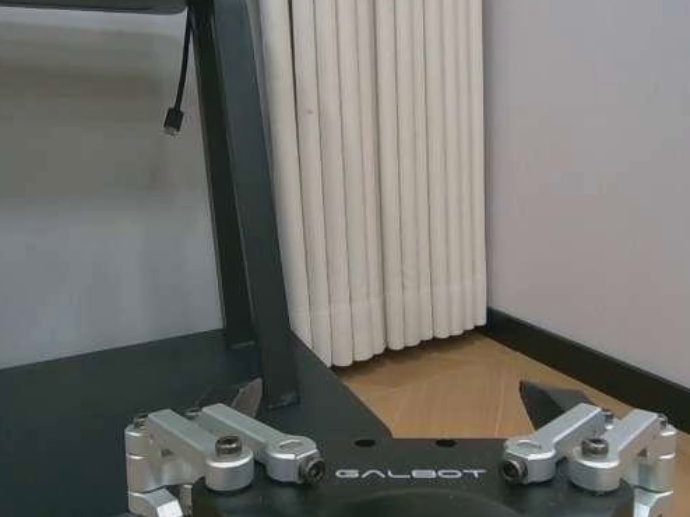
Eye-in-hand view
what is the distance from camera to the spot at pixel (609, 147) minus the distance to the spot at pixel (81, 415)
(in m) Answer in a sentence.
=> Relative to the camera, the spot at pixel (609, 147) is deeper than the spot at pixel (81, 415) by 0.104 m.
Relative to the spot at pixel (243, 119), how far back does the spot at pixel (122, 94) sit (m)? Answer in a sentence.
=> Subtracting the depth of the spot at pixel (243, 119) from that of the spot at pixel (122, 94) gives 0.203 m.
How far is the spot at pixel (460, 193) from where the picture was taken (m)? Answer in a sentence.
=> The spot at pixel (460, 193) has a depth from the camera of 0.927 m.
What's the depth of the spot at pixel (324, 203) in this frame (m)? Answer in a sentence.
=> From the look of it, the spot at pixel (324, 203) is 0.823 m from the camera.
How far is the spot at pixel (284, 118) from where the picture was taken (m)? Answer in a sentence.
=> The z-distance from the camera to the spot at pixel (284, 118) is 0.787 m.
